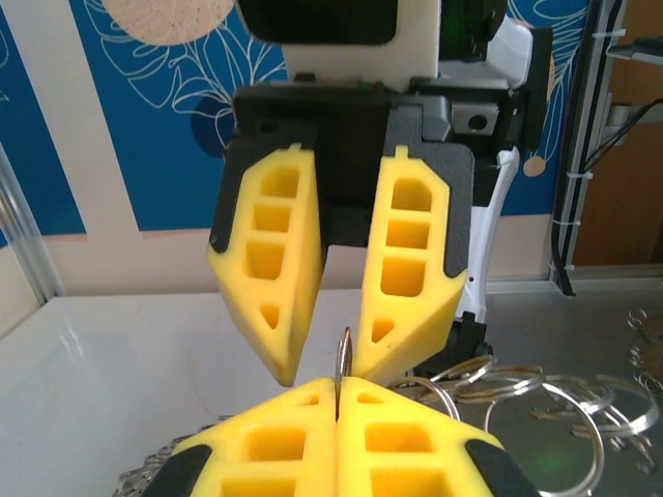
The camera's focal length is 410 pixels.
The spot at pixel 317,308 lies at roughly 29 in from the camera.
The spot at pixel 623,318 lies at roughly 25 in from the camera.
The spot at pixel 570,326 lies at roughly 25 in from the camera.
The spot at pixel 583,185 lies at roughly 26 in from the camera.
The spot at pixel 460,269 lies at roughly 4 in from the camera.
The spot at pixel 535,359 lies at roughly 23 in from the camera.
